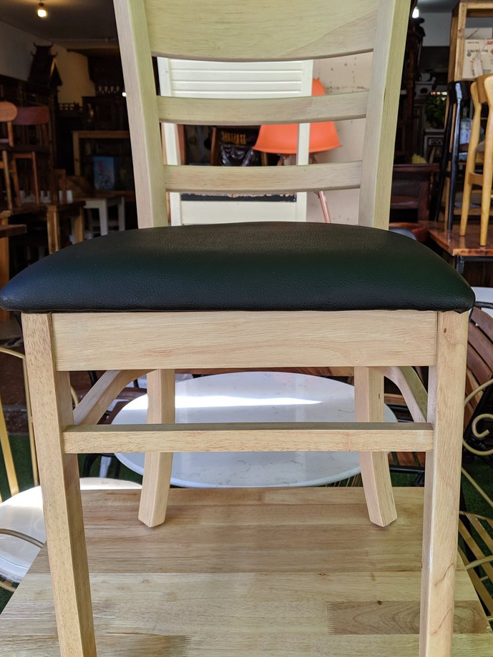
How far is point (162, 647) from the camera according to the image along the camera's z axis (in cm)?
85

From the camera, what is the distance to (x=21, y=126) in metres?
8.49

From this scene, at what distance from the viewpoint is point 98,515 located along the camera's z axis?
1149 mm

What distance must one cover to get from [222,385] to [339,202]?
1.85 metres

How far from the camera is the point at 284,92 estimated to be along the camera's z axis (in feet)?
7.08

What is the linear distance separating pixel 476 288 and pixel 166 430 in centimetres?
242

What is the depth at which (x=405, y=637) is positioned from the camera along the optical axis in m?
0.86

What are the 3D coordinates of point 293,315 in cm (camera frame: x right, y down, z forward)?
(5, -1, 64)

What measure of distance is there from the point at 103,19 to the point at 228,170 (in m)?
8.40

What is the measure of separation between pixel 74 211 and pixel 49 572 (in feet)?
20.1

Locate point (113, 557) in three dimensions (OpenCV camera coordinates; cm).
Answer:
(-20, 35, 103)

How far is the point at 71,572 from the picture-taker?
0.70m

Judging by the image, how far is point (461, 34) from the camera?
394 centimetres

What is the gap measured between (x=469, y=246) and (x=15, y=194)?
557 cm

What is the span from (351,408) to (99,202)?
6291 millimetres

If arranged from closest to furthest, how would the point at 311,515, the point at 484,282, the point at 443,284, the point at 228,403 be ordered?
the point at 443,284 < the point at 311,515 < the point at 228,403 < the point at 484,282

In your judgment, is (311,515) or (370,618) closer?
(370,618)

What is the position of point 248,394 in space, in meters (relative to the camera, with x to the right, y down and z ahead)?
(0.01, 0.15, 1.53)

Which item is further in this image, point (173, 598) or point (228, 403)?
point (228, 403)

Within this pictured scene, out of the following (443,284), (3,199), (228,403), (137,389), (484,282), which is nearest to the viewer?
(443,284)

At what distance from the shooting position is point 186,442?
0.67 m

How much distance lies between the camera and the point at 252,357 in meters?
0.65

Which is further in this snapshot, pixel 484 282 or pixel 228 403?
pixel 484 282
